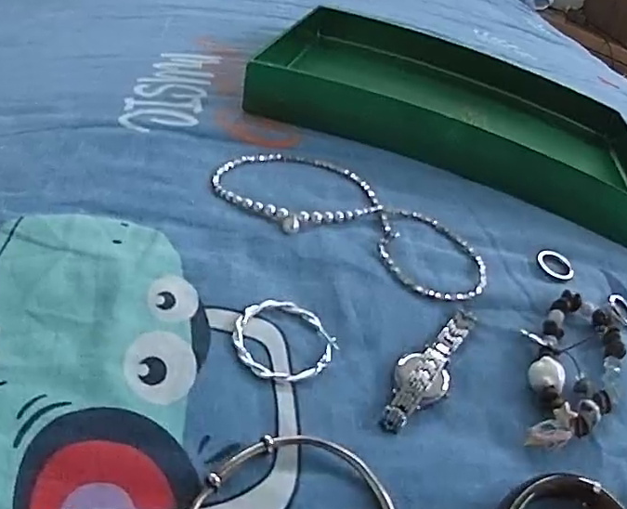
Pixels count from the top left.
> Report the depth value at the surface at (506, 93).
509 mm, roughly.
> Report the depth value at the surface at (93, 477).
163 mm, roughly.
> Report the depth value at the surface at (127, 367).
198 mm, roughly.
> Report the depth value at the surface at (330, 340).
227 mm, roughly.
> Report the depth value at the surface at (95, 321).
210 mm, roughly.
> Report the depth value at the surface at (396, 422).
203 mm, roughly.
